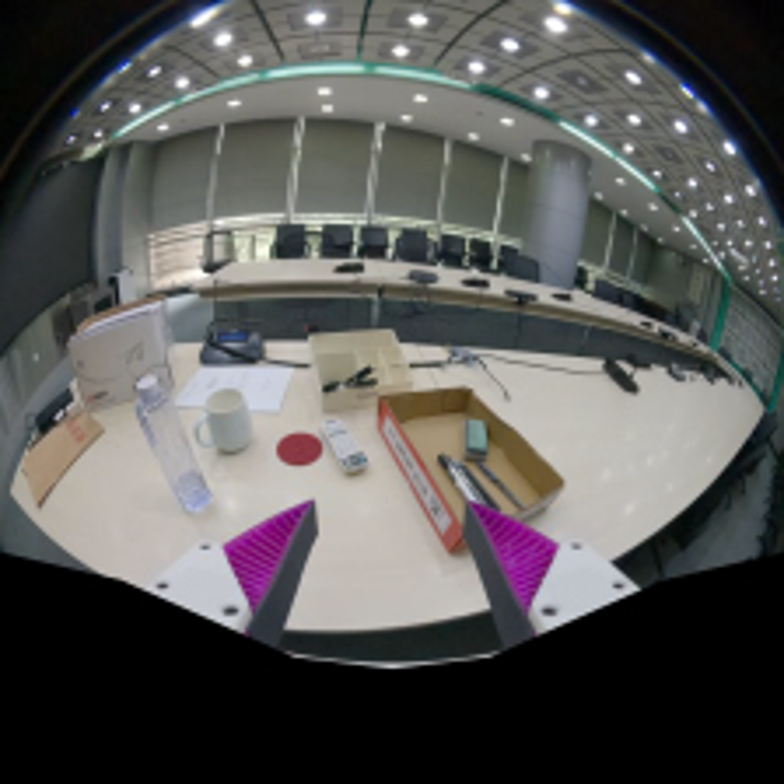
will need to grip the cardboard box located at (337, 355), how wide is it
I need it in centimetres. About 22.8 centimetres.
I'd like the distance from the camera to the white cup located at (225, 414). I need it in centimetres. About 47.5 centimetres from the camera.
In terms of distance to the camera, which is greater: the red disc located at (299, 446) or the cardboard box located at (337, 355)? The cardboard box is further.
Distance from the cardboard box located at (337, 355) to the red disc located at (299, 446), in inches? 9.8 inches or so.
